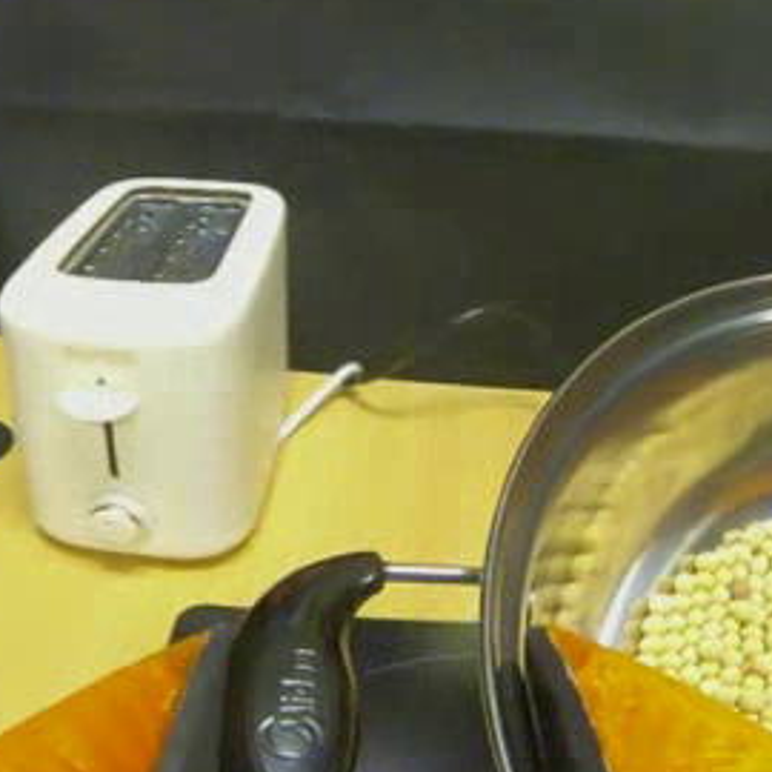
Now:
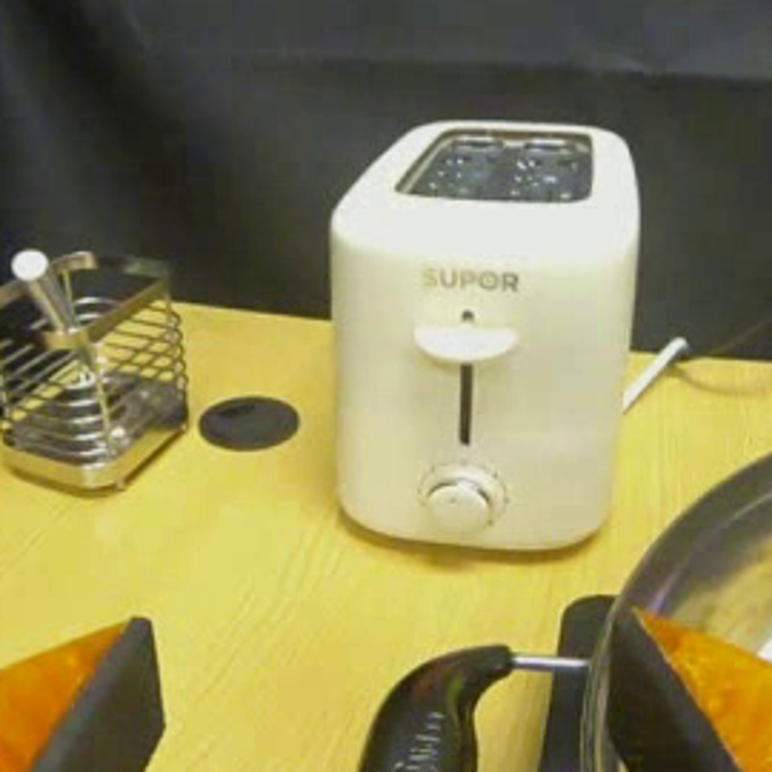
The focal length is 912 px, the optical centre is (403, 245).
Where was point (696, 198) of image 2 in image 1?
[377, 238]
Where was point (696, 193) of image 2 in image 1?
[377, 233]
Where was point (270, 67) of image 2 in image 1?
out of view
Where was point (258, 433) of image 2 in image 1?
out of view
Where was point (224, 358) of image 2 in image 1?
out of view
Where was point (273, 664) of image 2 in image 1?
out of view
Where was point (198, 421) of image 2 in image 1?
out of view
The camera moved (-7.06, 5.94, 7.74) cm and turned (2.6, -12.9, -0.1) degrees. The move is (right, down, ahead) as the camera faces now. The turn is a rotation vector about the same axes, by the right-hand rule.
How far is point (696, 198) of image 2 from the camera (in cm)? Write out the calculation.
In image 1: (377, 238)
Lens distortion: too large to triangulate
Depth ~ 63.7 cm
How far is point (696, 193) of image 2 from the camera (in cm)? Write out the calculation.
In image 1: (377, 233)
Lens distortion: too large to triangulate
Depth ~ 63.6 cm
